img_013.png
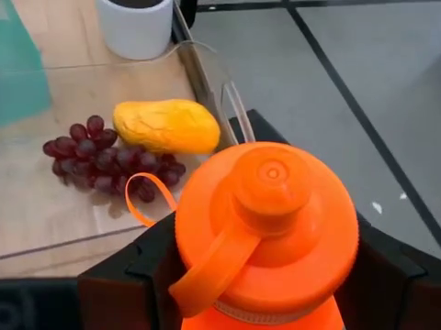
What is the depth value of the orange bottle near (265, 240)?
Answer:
around 6.9 cm
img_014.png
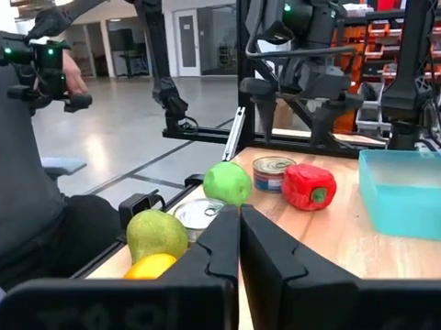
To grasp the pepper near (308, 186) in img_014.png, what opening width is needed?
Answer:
around 8.7 cm
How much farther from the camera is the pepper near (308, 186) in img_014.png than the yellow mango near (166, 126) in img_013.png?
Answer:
18.3 cm
